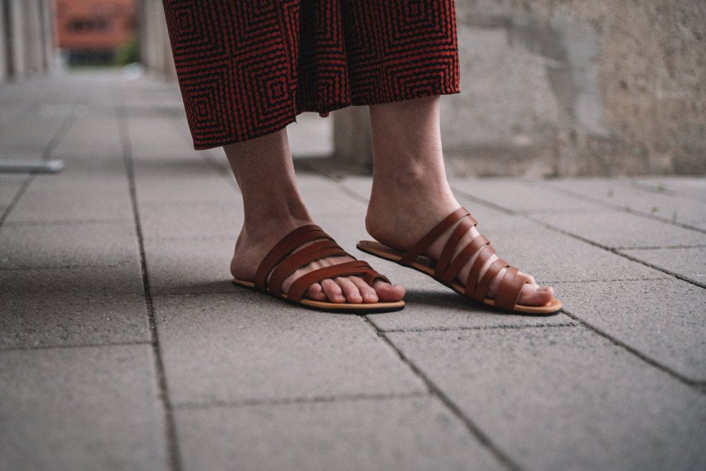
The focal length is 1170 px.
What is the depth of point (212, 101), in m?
1.25
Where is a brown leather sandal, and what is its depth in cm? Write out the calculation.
Position in the image: (460, 260)
Edge pixels: (360, 241), (560, 308)
Size in pixels = √((560 − 360)² + (308 − 241)²) = 211 px
True size ≈ 23.0 cm
Depth = focal length × true size ÷ size in pixels = 1170 × 23.0 ÷ 211 = 127.5 cm
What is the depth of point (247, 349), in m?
1.13
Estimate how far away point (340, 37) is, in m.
1.28
